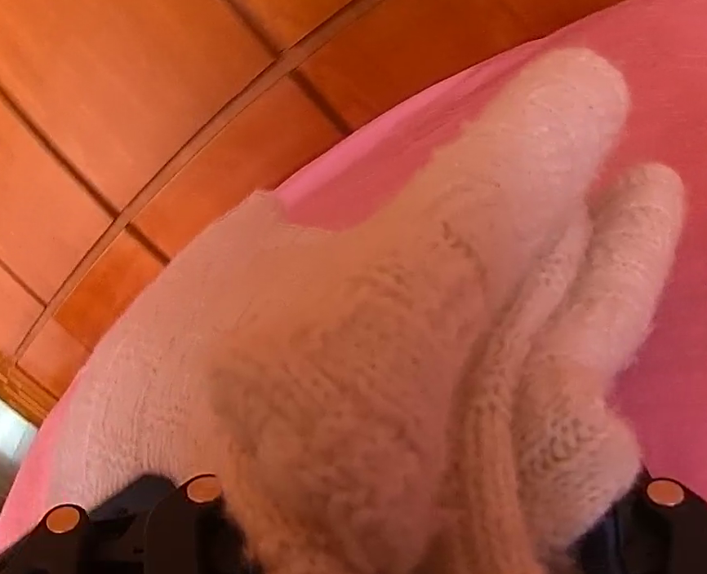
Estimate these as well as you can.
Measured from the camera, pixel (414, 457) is 8cm away.
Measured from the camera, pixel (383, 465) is 8cm away.
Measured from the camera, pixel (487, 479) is 8cm away.
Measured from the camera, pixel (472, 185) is 10cm away.
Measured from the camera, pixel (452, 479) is 9cm away.
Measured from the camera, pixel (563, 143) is 10cm away.
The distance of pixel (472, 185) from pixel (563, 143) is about 3cm.
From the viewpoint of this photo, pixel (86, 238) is 80cm away.
